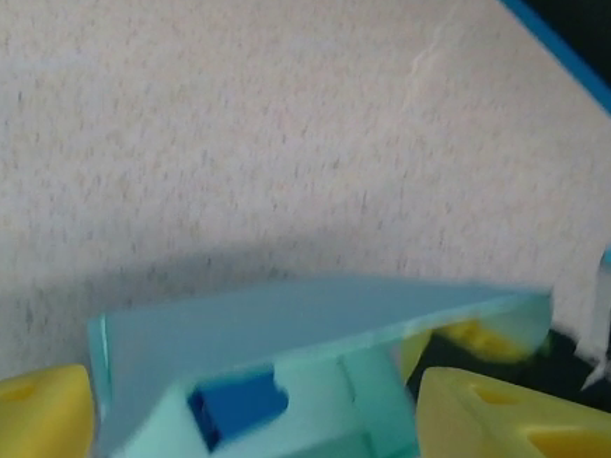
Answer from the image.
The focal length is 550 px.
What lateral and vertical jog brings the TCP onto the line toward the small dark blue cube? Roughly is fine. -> 1 centimeter left / 15 centimeters down.
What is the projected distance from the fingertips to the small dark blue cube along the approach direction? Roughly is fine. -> About 13 centimeters.
